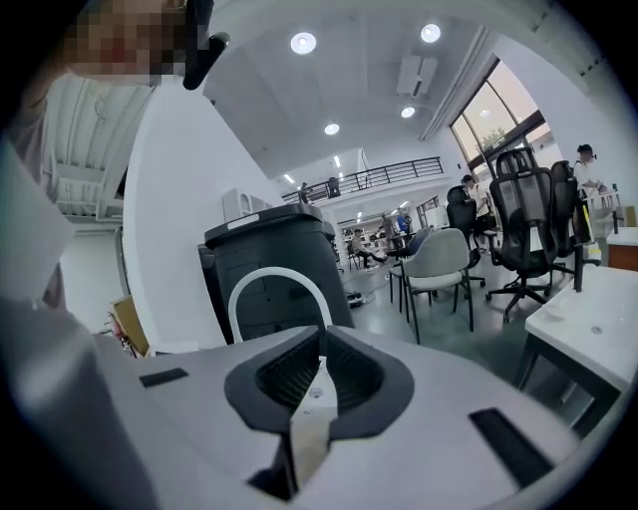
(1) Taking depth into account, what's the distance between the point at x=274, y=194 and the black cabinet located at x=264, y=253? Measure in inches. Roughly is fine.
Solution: 127 inches
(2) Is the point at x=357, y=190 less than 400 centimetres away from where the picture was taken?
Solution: Nope
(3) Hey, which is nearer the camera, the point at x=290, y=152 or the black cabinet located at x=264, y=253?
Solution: The black cabinet located at x=264, y=253
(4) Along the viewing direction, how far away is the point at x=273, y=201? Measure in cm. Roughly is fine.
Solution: 312 centimetres
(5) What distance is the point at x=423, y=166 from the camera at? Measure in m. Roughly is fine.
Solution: 4.92 metres
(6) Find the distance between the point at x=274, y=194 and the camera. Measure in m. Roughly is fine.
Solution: 3.32 metres
